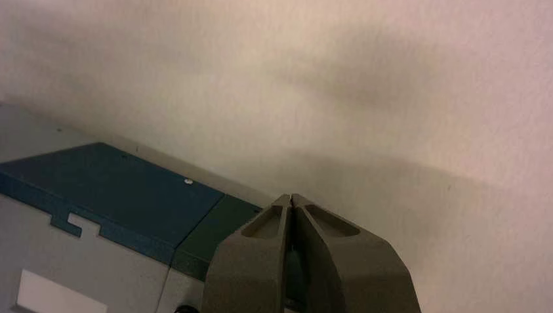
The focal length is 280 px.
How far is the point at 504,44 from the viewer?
15.7 cm

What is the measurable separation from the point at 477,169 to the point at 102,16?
26.3cm

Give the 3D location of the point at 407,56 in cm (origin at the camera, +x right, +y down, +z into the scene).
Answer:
(7.7, -6.0, 16.5)

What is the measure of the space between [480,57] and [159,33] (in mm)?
198

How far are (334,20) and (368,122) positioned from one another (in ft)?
0.21

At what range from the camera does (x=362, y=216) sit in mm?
188

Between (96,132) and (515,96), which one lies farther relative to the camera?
(96,132)

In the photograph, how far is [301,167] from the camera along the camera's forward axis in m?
0.19

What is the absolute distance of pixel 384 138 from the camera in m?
0.18

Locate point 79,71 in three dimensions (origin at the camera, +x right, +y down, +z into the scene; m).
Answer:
(-0.140, -0.060, 0.196)

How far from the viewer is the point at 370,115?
0.573ft

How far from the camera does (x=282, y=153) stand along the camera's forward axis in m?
0.19

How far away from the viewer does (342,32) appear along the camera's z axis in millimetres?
167

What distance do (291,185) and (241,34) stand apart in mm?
103

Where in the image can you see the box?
(111, 188)

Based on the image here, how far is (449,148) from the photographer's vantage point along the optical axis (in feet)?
0.56

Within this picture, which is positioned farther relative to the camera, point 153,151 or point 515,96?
point 153,151
